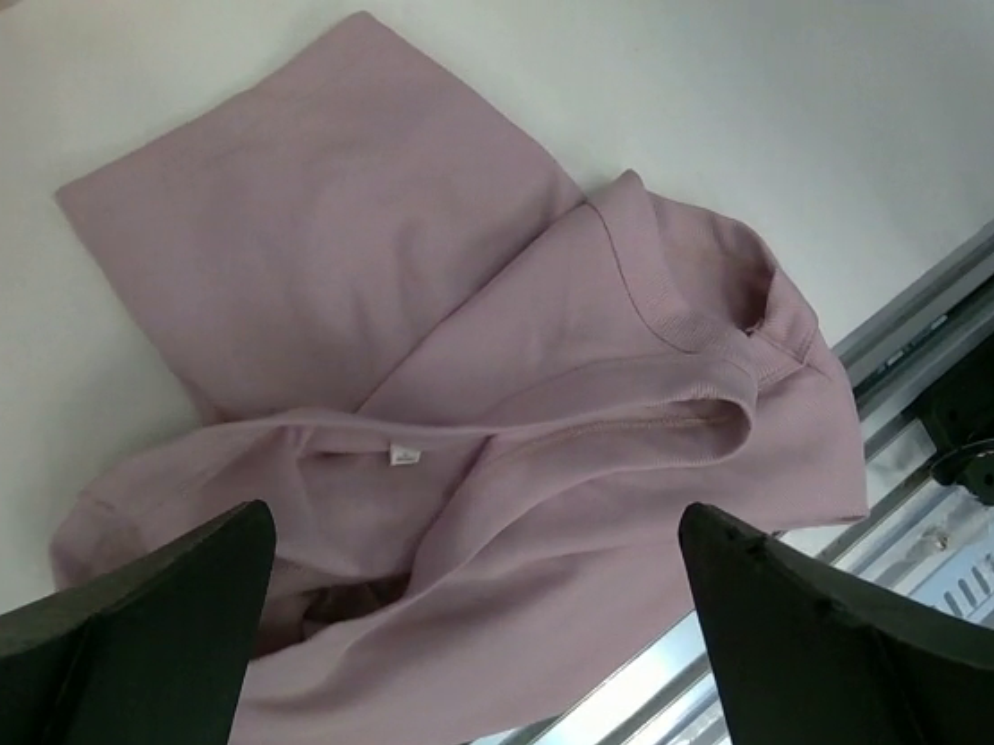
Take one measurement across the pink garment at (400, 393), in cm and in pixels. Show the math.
Real span ≈ 28.6 cm
Opposite edges: (215, 110), (592, 687)
Span in pixels = √((592 − 215)² + (687 − 110)²) = 689 px
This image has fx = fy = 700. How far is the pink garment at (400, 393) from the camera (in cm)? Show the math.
Distance = focal length × real span ÷ span in pixels = 700 × 28.6 ÷ 689 = 29.1 cm
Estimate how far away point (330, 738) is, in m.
0.268
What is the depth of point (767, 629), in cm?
11.0
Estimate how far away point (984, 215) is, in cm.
36.6
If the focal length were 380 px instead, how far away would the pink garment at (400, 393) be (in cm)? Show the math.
Distance = focal length × real span ÷ span in pixels = 380 × 28.6 ÷ 689 = 15.8 cm
